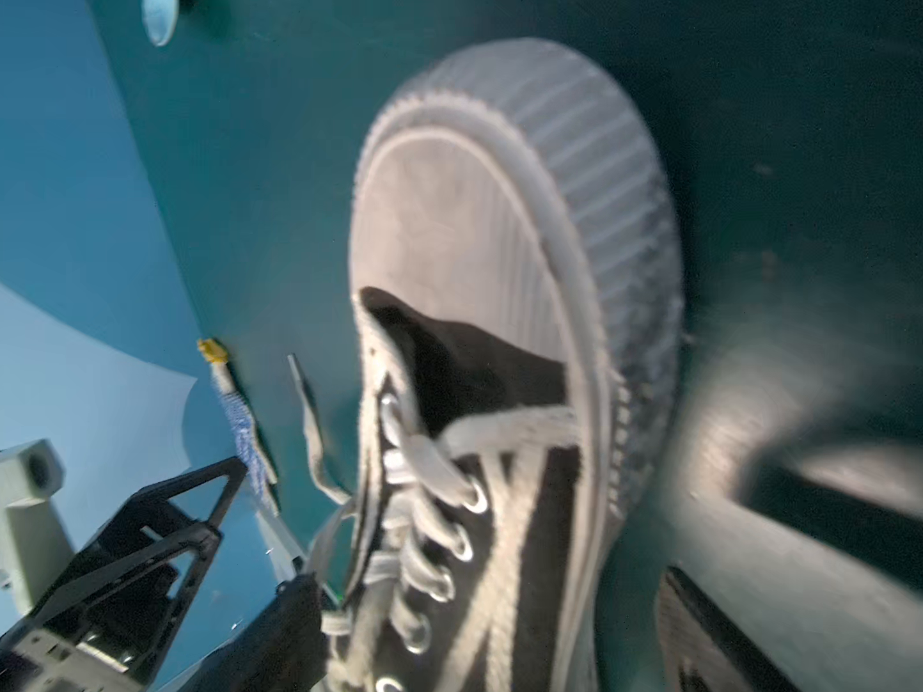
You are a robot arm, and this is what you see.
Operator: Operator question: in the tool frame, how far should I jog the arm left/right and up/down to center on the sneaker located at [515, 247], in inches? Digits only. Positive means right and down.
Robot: [0.3, -2.7]
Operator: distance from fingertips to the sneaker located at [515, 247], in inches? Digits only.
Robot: 2.7
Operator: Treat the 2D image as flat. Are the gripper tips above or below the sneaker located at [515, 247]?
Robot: below
